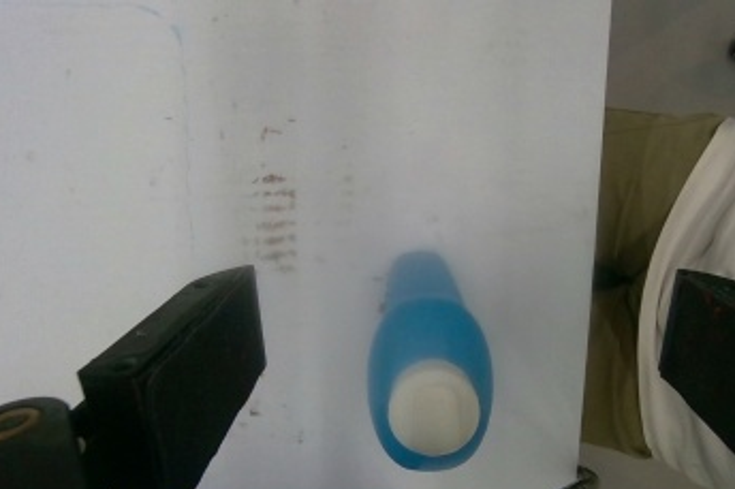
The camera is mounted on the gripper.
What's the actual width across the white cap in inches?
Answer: 1.3 inches, roughly.
